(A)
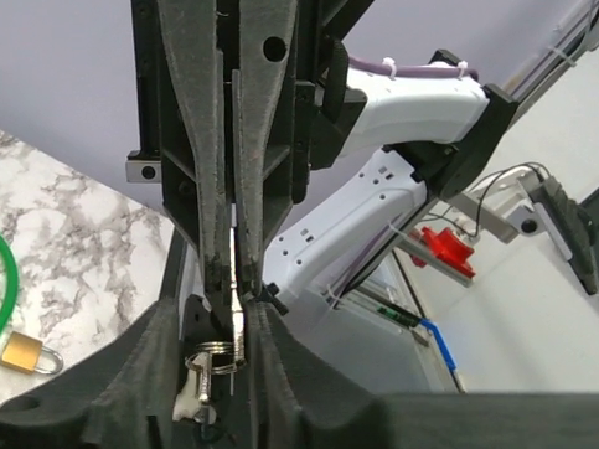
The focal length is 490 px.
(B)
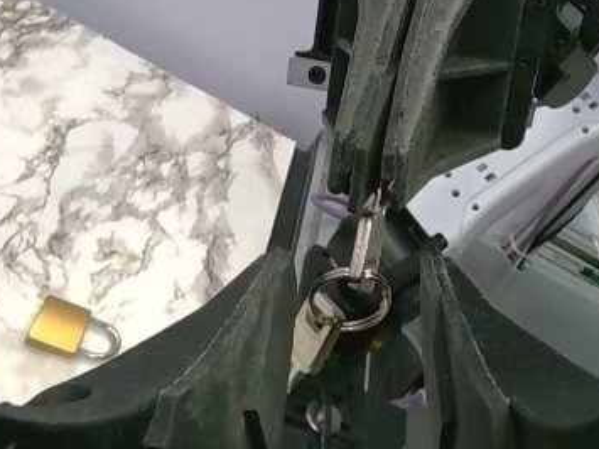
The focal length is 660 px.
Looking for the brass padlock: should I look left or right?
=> left
